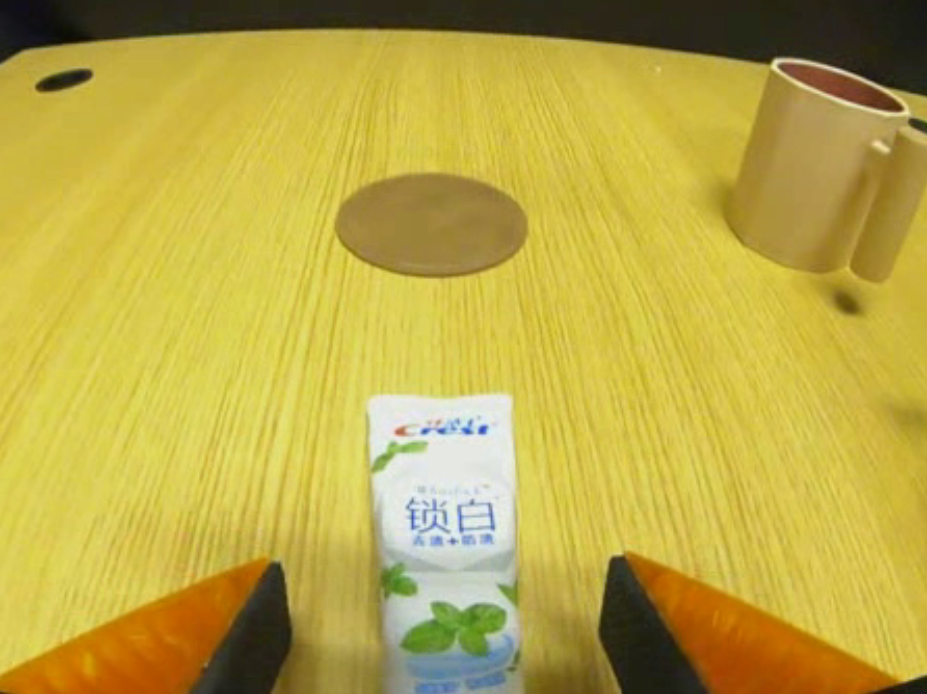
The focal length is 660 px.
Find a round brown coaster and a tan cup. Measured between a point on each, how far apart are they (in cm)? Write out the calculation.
Round brown coaster: pixel (429, 225), depth ~ 31.8 cm
Tan cup: pixel (836, 167), depth ~ 25.3 cm
Offset across the image ~ 18.3 cm
Depth offset = 31.8 - 25.3 = 6.5 cm
Straight-line distance = sqrt(offset across the image**2 + depth offset**2) = sqrt(18.3**2 + 6.5**2) = 19.4 cm
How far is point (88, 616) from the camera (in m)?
0.147
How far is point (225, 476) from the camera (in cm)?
19.3
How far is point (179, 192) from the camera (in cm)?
33.1
